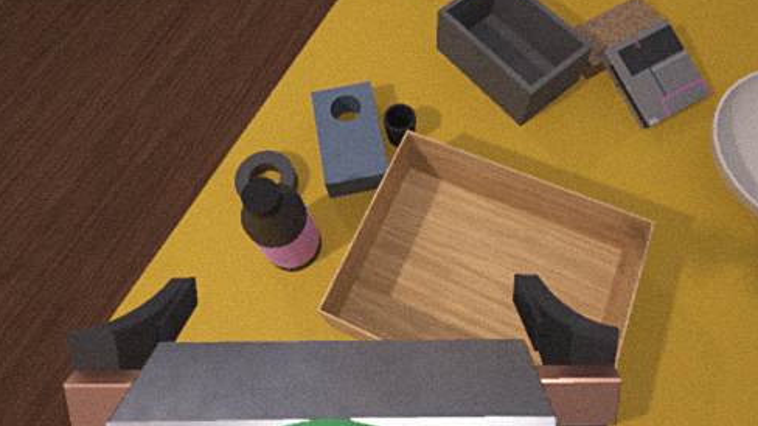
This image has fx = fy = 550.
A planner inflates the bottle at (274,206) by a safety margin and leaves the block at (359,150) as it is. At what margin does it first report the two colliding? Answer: Approx. 31mm.
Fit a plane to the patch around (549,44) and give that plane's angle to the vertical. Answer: Approx. 0°.
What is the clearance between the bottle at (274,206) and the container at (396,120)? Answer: Approx. 116mm.
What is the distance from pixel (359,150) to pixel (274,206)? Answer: Approx. 144mm.
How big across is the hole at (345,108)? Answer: Approx. 32mm.
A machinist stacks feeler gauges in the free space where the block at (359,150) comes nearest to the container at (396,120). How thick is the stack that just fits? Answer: Approx. 5mm.
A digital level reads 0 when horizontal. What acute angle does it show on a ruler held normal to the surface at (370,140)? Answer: Approx. 90°.
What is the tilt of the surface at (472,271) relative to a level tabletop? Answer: Approx. 0°.
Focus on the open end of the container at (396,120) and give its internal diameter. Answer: Approx. 26mm.
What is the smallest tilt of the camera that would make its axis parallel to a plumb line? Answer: Approx. 21°.
